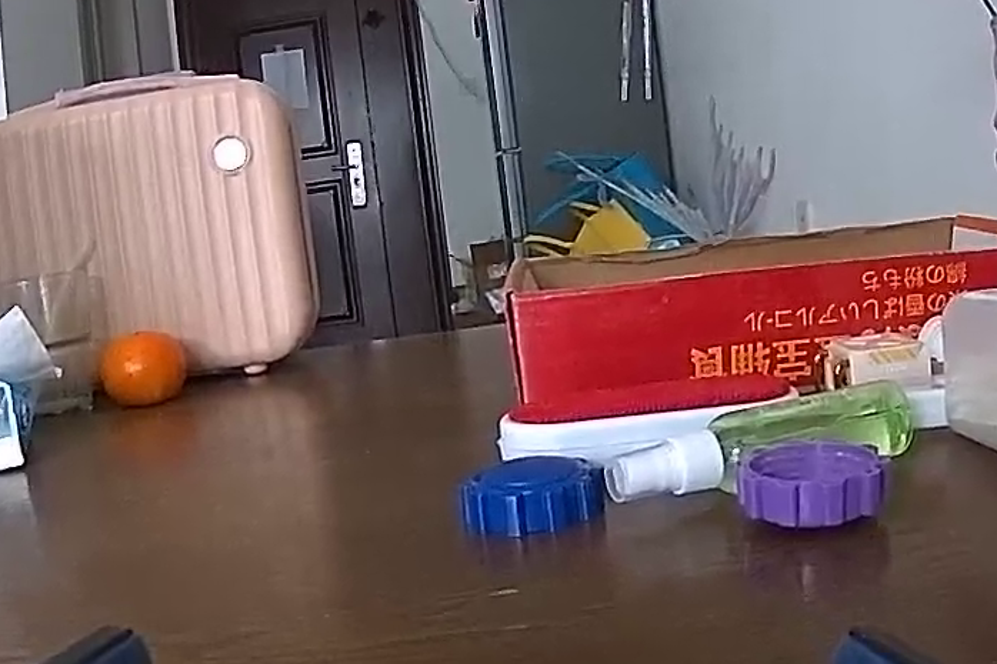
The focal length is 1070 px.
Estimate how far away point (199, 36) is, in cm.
487.2
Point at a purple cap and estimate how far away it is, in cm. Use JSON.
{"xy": [790, 486], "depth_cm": 34.8}
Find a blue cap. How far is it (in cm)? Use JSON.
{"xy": [520, 499], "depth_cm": 39.0}
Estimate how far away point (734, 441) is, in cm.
40.0
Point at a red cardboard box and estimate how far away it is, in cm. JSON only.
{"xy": [752, 304], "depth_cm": 52.3}
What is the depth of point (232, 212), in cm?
81.2
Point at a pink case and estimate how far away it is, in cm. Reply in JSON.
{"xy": [172, 182], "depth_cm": 80.1}
